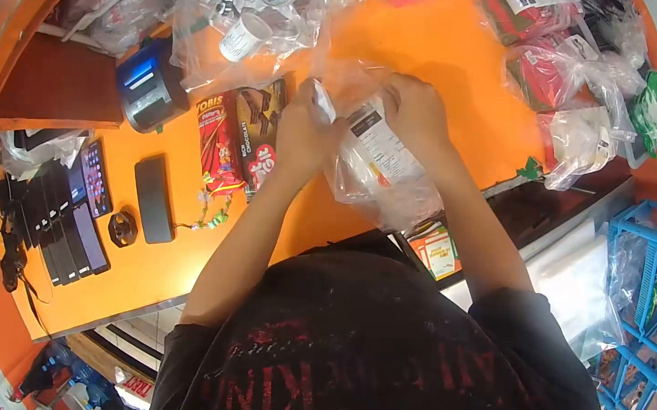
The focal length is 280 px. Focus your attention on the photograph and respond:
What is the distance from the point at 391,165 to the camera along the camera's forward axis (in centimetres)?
37.9

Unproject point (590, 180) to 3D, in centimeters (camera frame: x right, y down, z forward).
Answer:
(92.3, -10.3, 67.5)

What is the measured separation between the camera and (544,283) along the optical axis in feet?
1.37

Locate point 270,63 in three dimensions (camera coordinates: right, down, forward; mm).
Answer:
(-93, -215, 384)

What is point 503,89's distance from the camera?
389 mm

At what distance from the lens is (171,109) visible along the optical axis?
1.373ft

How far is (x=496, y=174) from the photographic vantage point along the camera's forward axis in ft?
1.41

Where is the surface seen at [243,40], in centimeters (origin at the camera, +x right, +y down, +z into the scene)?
(-12.1, -22.4, 32.4)

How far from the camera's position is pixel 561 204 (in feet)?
2.50

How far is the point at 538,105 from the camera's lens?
376mm

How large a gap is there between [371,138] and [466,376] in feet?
1.02

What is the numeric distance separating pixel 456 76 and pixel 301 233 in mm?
369

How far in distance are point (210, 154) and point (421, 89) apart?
0.33 metres

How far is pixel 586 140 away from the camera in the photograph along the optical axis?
1.013 feet

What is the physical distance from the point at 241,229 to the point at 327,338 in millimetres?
169

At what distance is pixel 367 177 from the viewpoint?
38.2 centimetres

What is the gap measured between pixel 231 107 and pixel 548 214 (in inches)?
39.75
